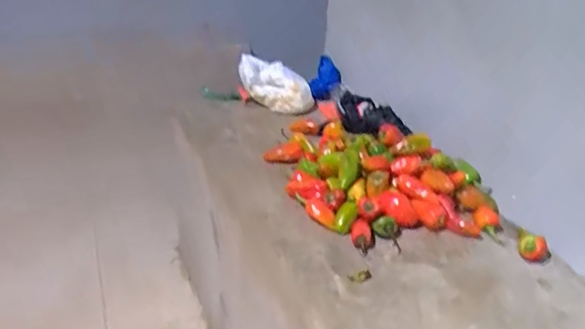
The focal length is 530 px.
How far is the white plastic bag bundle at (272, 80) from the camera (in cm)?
133.7
